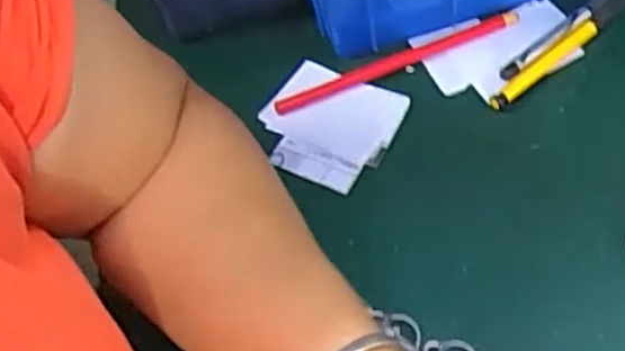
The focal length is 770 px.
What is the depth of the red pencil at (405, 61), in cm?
49.7
